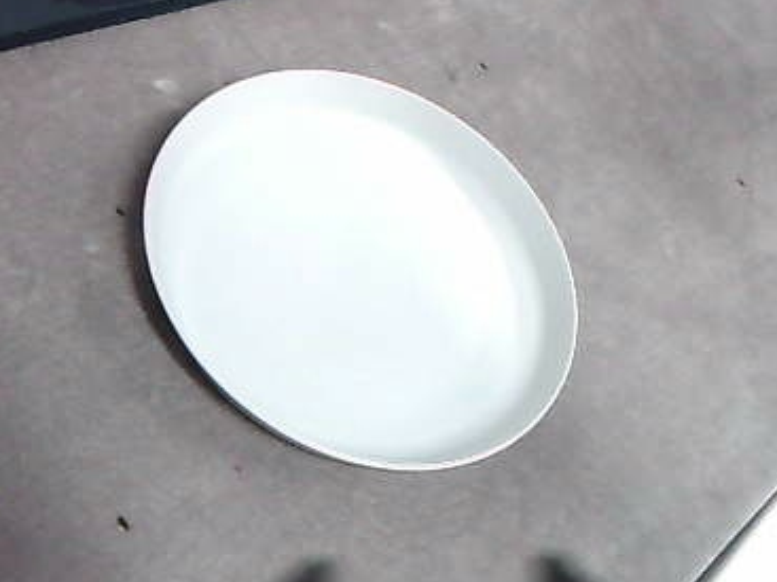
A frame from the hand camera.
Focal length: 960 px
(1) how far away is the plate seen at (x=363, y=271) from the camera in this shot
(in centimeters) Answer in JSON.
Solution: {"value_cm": 40.2}
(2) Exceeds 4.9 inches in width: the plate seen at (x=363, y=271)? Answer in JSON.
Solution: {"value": true}
